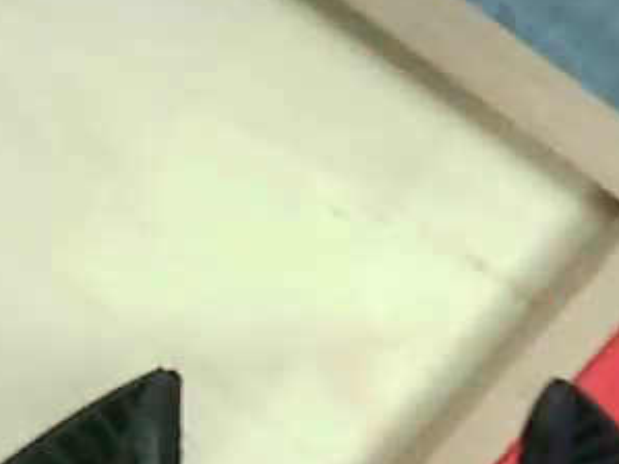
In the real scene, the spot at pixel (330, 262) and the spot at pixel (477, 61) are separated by 4cm, point to point.
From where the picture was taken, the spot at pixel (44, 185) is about 14cm away.
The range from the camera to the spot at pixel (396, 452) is 16cm.
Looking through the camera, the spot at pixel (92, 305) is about 15cm away.
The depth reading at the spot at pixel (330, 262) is 15cm.
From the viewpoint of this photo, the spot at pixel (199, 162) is 14cm away.
